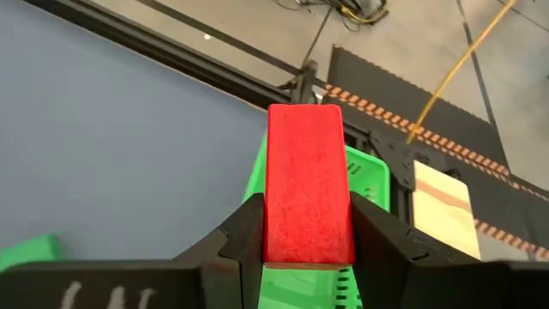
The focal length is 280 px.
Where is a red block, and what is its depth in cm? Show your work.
Pixel: (307, 209)
Edge pixels: (266, 186), (348, 186)
Size in the image = 348 − 266 = 82 px
Physical size ≈ 2.9 cm
Distance from the camera = focal length × physical size ÷ size in the image = 280 × 2.9 ÷ 82 = 9.9 cm
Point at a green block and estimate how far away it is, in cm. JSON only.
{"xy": [39, 249], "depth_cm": 16.6}
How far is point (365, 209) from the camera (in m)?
0.087
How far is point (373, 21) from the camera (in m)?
2.442
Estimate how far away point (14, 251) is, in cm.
16.1
